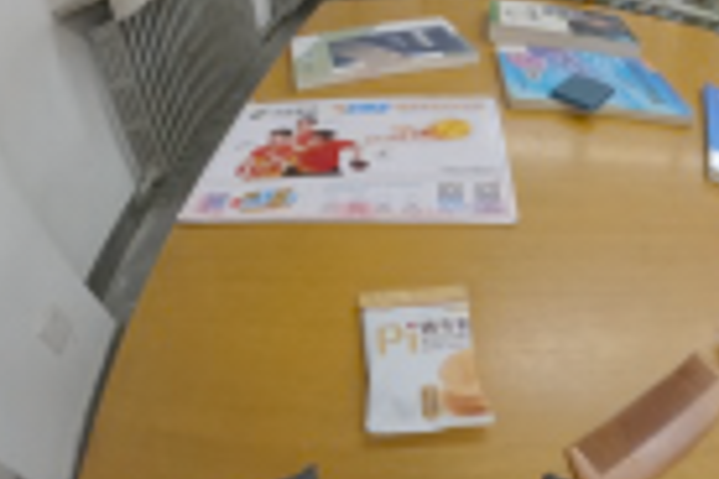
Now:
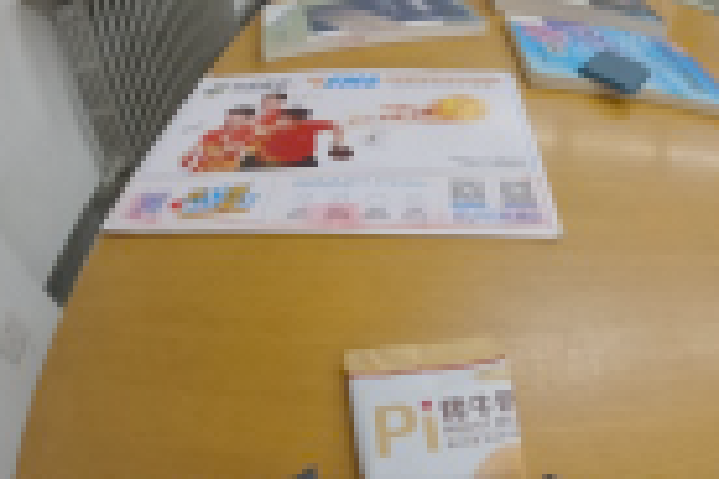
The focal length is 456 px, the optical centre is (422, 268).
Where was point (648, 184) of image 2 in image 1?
[596, 183]
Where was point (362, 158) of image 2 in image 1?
[374, 168]
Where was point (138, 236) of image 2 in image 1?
[207, 226]
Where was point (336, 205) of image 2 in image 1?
[355, 202]
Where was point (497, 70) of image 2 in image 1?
[483, 95]
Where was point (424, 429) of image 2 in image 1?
[409, 340]
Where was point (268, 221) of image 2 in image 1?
[305, 214]
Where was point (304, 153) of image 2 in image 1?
[331, 165]
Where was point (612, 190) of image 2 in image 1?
[564, 188]
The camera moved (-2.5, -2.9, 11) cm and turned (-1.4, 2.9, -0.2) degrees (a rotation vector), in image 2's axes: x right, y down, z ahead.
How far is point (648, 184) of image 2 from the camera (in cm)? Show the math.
In image 1: (596, 183)
Lens distortion: too large to triangulate
Depth by eye ≈ 32.0 cm
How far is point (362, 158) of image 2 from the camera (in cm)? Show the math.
In image 1: (374, 168)
Lens distortion: small
Corrected for the turn = (374, 168) rotated by (1.4, -2.9, 0.2) degrees = (351, 155)
Shift in x = 351 - 362 = -11 px
Pixels from centre = 351 - 422 = -71 px
Depth = (focal length · move right - pixels from centre · move ahead) / shift = (456 · (-2.5) - (-71) · 11) / (-11) = (-1140 - (-781)) / (-11) = -359 / (-11) = 32.6 cm
